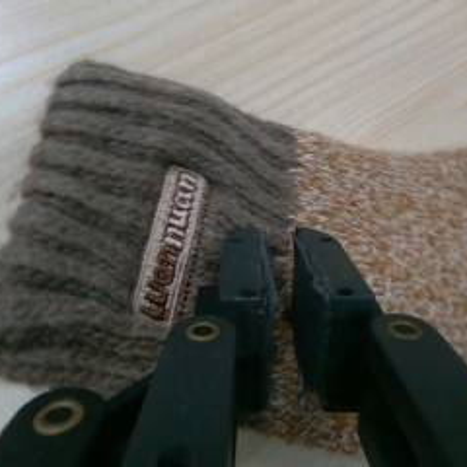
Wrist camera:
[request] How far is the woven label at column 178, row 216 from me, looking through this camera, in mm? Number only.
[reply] 115
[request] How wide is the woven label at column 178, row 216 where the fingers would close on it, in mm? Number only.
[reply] 13
